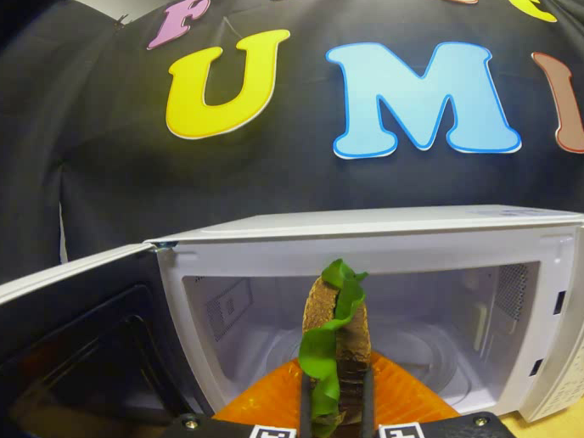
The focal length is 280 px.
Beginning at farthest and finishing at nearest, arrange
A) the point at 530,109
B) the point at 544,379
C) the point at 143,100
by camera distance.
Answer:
the point at 143,100 → the point at 530,109 → the point at 544,379

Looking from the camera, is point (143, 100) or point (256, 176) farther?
point (143, 100)

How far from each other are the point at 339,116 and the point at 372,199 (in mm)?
181

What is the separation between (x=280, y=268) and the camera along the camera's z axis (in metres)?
0.169

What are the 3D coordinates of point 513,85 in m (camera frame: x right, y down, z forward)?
(0.414, -0.327, 0.355)

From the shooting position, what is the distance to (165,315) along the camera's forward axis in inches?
7.14

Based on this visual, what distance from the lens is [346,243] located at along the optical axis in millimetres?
159

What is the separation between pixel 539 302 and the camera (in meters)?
0.132

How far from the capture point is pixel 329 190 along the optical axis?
18.62 inches

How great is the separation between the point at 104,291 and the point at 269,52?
23.21 inches

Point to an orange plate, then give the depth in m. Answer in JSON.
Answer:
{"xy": [278, 400], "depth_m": 0.087}

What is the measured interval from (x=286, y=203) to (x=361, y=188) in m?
0.135

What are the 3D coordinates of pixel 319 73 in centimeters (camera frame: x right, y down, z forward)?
(4.0, -32.5, 47.0)

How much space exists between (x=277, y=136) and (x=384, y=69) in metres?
0.250

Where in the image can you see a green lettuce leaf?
(322, 353)

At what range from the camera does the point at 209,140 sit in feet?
1.741

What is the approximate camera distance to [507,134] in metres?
0.368

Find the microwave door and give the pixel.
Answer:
[58, 327]

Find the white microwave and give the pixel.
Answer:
(397, 225)

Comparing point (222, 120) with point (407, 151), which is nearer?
point (407, 151)

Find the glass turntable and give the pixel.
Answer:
[431,353]

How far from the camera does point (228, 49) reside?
531 mm
